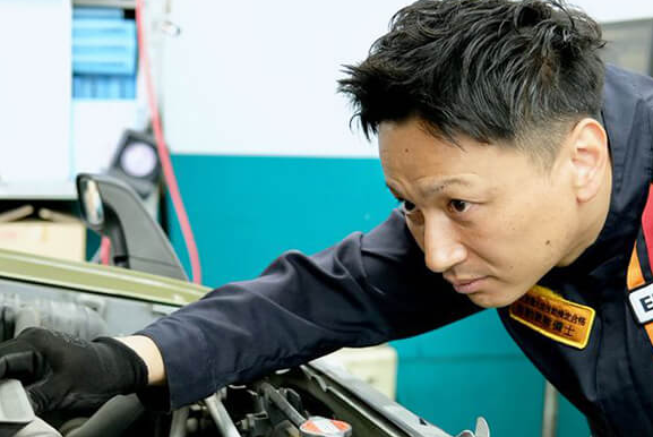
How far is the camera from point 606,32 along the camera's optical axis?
9.38 ft

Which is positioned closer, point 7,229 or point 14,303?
point 14,303

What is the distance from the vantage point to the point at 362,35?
139 inches

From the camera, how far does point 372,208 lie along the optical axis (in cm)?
353

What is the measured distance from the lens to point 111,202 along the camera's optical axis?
7.92 ft

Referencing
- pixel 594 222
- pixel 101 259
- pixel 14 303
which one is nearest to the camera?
pixel 594 222

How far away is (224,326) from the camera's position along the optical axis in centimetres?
142

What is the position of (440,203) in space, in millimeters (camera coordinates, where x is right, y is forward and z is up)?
(138, 1203, 18)

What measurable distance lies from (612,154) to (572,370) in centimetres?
30

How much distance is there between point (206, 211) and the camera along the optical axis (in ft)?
11.5

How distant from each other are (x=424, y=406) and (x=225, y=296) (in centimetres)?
216

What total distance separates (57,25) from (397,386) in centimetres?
176

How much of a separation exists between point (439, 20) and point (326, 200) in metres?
2.26

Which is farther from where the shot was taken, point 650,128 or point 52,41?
point 52,41

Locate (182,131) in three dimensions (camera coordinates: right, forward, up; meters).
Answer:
(-0.52, 3.55, 0.31)

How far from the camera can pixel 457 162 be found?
1170 mm

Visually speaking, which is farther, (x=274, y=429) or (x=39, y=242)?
(x=39, y=242)

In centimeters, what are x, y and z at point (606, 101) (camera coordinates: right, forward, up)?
(36, 132, 15)

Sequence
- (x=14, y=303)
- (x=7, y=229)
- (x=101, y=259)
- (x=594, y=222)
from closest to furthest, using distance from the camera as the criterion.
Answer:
(x=594, y=222), (x=14, y=303), (x=101, y=259), (x=7, y=229)

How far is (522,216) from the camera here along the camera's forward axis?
1200mm

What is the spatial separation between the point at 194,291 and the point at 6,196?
166cm

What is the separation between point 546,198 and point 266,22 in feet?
7.95

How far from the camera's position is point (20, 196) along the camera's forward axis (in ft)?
11.0
